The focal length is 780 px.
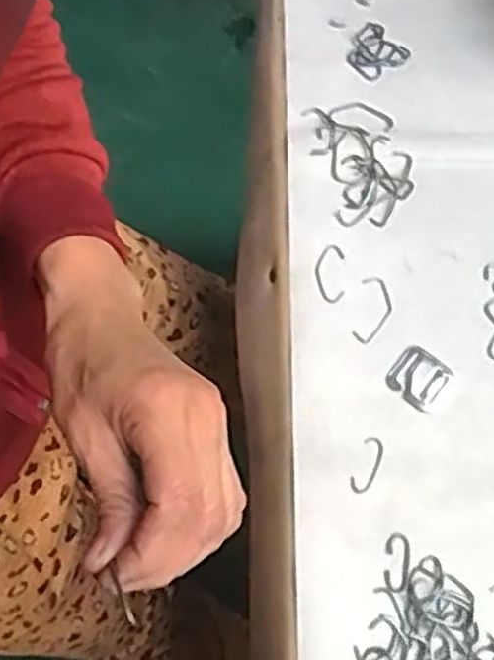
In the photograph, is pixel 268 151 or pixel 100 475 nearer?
pixel 100 475

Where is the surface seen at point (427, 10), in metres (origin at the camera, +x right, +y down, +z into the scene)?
(0.129, -0.228, 0.557)

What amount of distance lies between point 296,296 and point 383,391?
78 millimetres

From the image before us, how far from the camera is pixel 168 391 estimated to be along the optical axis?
298 mm

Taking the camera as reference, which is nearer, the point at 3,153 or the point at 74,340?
the point at 74,340

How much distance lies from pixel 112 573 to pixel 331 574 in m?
0.187

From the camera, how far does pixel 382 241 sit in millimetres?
502

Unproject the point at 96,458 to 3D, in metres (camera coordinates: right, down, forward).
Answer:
(-0.059, 0.050, 0.306)

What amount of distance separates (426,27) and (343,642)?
0.410 metres

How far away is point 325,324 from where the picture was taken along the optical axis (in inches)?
18.97

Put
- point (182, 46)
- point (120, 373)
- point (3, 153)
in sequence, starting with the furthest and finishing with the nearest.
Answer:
point (182, 46), point (3, 153), point (120, 373)

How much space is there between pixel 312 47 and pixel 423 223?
0.147 m

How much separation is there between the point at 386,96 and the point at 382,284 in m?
0.137

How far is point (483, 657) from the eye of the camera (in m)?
0.426

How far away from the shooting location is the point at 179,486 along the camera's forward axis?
0.931 ft

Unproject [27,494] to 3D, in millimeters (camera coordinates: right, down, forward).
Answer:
(-150, 112, 536)

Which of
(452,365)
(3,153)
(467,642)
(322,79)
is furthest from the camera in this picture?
(322,79)

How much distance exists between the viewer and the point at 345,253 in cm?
49.6

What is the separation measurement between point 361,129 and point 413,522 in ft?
0.833

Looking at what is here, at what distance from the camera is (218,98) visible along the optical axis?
4.769 feet

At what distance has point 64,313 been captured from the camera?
33.7cm

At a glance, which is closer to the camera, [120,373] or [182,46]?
[120,373]

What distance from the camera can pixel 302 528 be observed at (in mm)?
447
